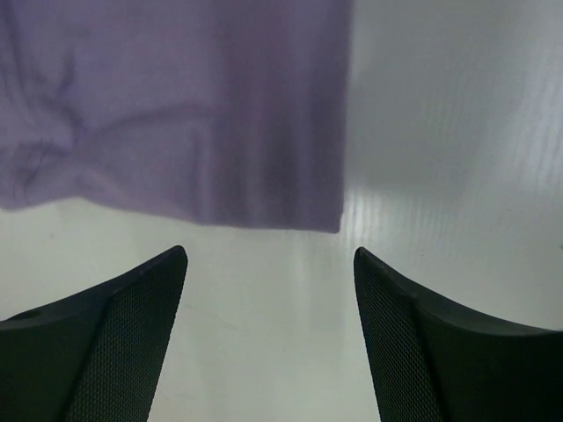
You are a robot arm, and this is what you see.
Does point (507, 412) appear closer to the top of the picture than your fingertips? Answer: No
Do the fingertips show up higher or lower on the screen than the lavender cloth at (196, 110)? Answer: Lower
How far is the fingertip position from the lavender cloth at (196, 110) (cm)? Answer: About 8.9cm
